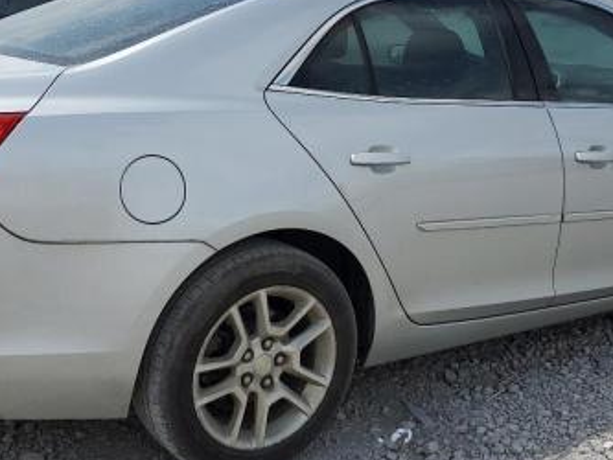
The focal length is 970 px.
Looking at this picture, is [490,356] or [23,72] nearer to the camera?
[23,72]

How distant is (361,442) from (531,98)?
139 cm

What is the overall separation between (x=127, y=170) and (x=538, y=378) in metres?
2.01

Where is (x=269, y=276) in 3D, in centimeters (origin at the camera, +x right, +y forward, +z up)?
(-11, 285, -14)

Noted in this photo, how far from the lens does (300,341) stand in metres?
3.00

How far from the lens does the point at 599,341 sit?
425 cm

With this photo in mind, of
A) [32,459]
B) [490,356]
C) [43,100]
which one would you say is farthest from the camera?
[490,356]

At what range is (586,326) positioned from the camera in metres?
4.41

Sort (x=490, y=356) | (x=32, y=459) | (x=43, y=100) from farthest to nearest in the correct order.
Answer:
(x=490, y=356)
(x=32, y=459)
(x=43, y=100)

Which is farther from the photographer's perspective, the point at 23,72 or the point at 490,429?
the point at 490,429

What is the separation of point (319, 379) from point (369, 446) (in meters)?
0.37

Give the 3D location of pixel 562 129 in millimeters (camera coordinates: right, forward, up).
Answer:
(950, 3571, 373)

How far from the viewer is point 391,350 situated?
333cm

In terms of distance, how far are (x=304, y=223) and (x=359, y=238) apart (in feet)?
0.75

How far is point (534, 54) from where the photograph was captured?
3621mm

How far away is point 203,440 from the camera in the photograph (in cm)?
287

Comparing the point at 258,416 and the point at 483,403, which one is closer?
the point at 258,416

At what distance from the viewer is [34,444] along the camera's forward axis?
10.5 ft

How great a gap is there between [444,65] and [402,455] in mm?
1347

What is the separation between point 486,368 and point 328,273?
3.98 feet

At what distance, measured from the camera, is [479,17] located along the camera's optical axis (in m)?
3.56

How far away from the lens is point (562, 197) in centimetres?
355

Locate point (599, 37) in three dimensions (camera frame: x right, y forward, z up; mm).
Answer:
(1196, 3910, 786)
